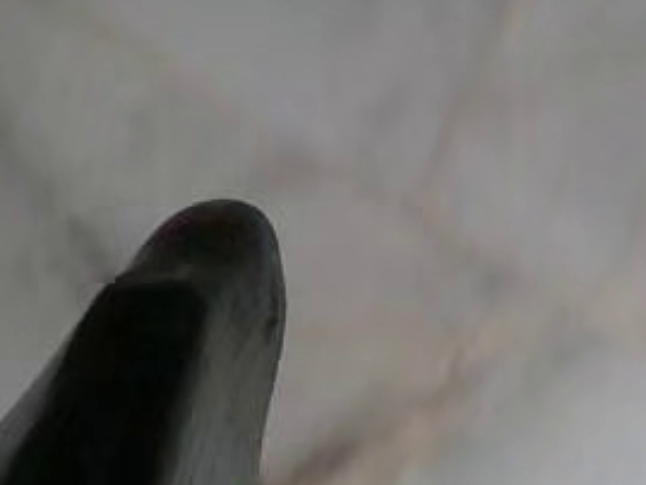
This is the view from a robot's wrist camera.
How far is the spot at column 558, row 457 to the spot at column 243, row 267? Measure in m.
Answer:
0.59 meters or so.
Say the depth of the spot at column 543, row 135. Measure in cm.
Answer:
I'd estimate 67 centimeters.
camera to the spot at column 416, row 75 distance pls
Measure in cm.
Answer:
69 centimeters.
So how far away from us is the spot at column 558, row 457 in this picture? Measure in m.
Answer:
About 0.64 meters.
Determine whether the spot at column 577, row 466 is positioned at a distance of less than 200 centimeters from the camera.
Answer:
yes
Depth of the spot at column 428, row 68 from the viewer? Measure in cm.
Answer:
Close to 70 centimeters.
